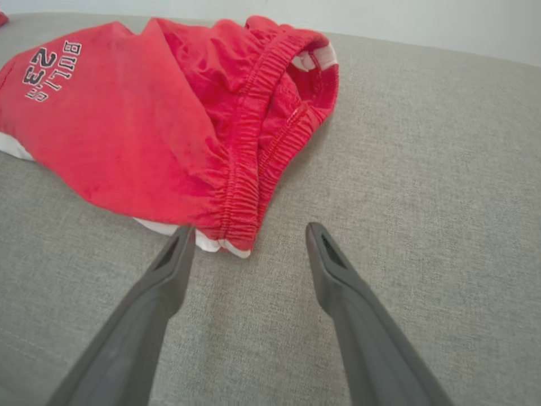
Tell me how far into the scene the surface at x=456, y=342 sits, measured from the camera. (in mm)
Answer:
132mm
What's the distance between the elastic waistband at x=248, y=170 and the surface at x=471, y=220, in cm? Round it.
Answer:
14cm
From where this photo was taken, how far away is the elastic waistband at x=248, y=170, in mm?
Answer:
142mm
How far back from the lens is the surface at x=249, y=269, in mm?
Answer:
153mm
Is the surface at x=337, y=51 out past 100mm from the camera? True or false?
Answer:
true
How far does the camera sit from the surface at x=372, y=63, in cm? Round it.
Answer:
31cm
